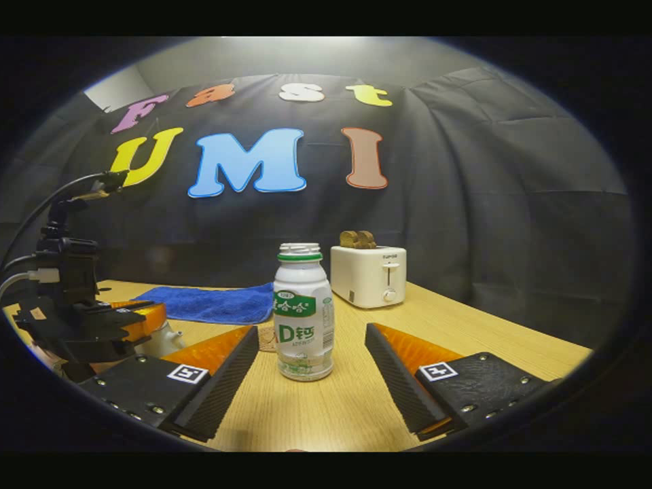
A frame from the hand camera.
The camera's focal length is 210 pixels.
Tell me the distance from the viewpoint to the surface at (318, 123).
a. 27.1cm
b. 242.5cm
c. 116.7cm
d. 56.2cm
d
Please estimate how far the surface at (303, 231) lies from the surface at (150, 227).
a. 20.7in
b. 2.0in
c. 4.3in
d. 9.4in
a
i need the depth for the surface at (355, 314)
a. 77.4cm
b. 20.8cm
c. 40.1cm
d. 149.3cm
c
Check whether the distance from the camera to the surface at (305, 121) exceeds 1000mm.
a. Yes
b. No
b
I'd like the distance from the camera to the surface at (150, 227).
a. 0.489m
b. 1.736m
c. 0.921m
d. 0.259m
a
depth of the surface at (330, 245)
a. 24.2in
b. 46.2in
a
